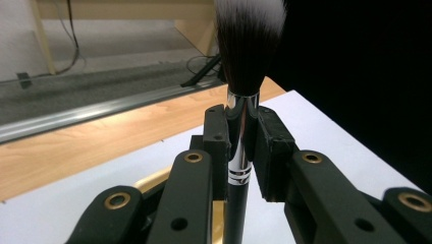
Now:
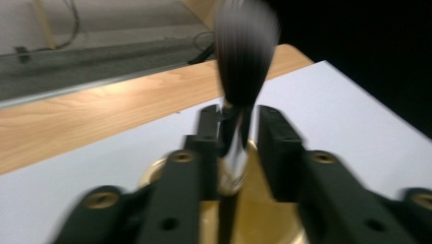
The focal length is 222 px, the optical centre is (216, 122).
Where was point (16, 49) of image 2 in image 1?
[18, 75]
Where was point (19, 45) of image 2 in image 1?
[22, 71]
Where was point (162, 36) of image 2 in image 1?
[157, 60]
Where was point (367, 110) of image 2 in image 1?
[328, 133]
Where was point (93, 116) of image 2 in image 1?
[92, 144]
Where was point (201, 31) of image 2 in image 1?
[194, 55]
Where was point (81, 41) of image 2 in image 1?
[79, 66]
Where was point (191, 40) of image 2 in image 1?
[184, 63]
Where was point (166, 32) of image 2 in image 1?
[161, 56]
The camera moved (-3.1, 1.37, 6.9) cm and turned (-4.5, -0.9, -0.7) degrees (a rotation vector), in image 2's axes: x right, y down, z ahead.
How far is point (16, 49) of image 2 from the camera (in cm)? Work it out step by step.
In image 1: (18, 75)
Lens distortion: small
Corrected for the turn = (18, 75) rotated by (4.5, 0.9, 0.7) degrees = (21, 55)
Shift in y = 55 − 49 = 6 px, too small to triangulate
Depth ≈ 122.3 cm
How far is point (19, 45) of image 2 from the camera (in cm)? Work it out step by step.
In image 1: (22, 71)
Lens distortion: small
Corrected for the turn = (22, 71) rotated by (4.5, 0.9, 0.7) degrees = (25, 51)
Shift in x = 25 − 19 = 6 px, too small to triangulate
Depth ≈ 124.6 cm
